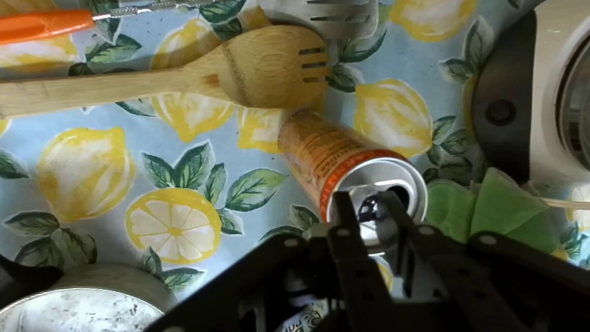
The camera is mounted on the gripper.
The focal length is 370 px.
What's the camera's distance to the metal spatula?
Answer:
28.5 centimetres
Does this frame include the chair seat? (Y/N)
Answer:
N
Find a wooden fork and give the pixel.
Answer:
(271, 68)
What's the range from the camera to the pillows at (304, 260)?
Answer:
pillows not visible
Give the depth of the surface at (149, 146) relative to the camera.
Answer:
30.3 centimetres
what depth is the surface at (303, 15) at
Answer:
28.9 centimetres
